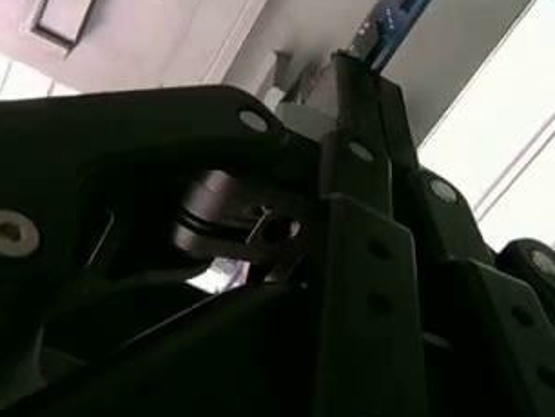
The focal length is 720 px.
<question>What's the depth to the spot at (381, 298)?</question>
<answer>About 89 mm from the camera.</answer>
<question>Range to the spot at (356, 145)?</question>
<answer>Roughly 123 mm.</answer>
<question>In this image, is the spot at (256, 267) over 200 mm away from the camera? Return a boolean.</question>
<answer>false</answer>
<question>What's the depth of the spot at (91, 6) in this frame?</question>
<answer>Depth: 228 mm.</answer>
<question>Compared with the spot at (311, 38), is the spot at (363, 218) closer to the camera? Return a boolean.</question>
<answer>true</answer>
